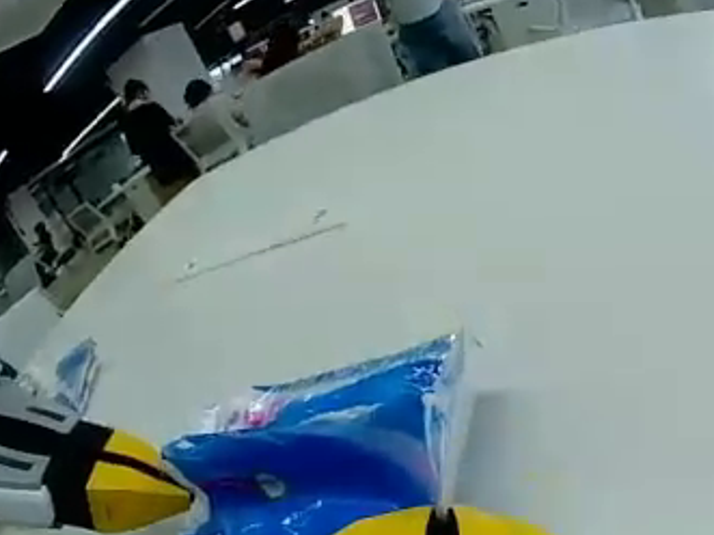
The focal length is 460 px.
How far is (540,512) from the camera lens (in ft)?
0.42

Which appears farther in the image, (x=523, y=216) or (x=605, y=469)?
(x=523, y=216)

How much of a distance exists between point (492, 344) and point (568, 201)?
0.414ft

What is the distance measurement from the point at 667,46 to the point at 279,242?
571 mm

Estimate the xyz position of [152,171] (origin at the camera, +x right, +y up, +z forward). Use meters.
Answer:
(-1.765, 0.828, 3.564)

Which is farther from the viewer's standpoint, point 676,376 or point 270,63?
point 270,63

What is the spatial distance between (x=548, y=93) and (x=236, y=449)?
1.609ft

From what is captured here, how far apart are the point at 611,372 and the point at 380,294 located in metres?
0.16

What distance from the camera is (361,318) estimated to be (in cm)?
27.7

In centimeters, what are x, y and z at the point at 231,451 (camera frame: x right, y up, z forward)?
(-5.1, -7.0, 16.4)

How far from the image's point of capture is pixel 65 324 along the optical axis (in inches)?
29.14

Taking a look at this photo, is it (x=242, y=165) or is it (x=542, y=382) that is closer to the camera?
(x=542, y=382)

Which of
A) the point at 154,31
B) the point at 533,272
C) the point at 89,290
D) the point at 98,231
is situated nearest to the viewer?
the point at 533,272

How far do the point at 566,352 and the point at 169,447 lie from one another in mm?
178

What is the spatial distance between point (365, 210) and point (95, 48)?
240.36 inches

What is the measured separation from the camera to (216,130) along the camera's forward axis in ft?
9.88

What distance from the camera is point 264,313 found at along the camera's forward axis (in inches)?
13.55

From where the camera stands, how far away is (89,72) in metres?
4.82

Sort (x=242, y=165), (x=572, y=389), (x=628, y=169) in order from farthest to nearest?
(x=242, y=165), (x=628, y=169), (x=572, y=389)

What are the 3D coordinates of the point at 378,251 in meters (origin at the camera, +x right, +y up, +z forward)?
(0.016, 0.012, 0.335)

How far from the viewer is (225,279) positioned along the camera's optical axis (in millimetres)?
448

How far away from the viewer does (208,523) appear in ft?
0.53

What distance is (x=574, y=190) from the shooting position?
0.28m
